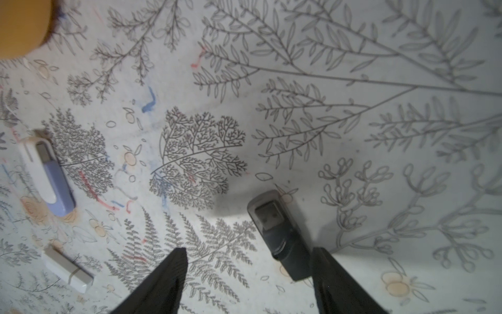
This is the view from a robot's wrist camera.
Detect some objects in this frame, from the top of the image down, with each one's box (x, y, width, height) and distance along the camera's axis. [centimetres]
- white and blue usb drive: [18, 137, 57, 79]; 12.8 cm
- white usb flash drive: [42, 247, 51, 46]; 16.9 cm

